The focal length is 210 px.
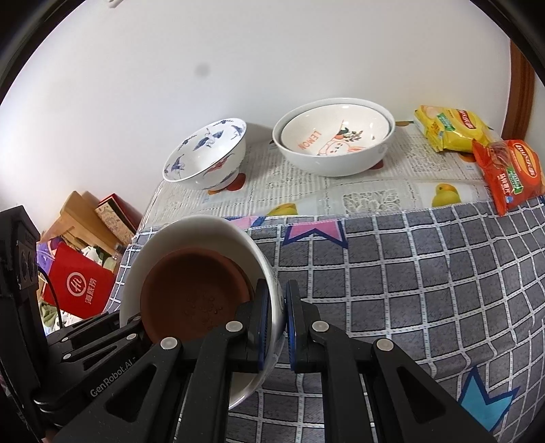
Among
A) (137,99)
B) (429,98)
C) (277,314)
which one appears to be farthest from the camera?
(137,99)

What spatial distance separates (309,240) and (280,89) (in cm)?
29.7

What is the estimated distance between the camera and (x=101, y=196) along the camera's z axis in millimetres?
602

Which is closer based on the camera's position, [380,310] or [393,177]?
[380,310]

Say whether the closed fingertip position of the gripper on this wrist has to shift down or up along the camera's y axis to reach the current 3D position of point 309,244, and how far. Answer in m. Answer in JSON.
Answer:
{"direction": "up", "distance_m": 0.022}

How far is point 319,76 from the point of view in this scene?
30.7 centimetres

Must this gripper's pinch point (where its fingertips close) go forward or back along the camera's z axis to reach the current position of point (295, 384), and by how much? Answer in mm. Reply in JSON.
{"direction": "forward", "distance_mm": 34}

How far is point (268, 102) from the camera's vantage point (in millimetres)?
362

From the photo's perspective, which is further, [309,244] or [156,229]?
[156,229]

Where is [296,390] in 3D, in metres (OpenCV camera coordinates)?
(0.019, 0.154, 0.163)

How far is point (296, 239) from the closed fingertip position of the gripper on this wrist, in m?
0.14

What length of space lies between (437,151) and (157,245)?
1.354 ft

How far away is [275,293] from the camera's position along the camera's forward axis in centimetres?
9.3

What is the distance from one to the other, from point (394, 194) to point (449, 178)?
0.12 metres

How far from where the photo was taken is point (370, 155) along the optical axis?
0.24 meters

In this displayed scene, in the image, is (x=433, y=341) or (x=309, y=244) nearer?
(x=433, y=341)

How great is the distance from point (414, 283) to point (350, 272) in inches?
3.01

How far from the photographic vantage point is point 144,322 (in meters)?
0.10

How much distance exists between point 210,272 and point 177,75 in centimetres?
42.4

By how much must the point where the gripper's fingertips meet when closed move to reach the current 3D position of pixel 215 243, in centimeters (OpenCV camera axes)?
(-4.2, -2.9, 0.9)

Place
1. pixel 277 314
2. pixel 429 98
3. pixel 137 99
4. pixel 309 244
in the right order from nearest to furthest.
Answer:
1. pixel 277 314
2. pixel 309 244
3. pixel 429 98
4. pixel 137 99

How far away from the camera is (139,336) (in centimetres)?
9.4

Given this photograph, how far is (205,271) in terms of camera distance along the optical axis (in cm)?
12.4

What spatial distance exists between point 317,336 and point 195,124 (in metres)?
0.48

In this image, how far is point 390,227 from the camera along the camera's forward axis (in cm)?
23.2

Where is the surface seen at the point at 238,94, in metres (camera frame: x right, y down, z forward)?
(-0.076, -0.276, 0.350)

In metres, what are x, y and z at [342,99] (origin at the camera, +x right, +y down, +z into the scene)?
(0.124, -0.249, 0.324)
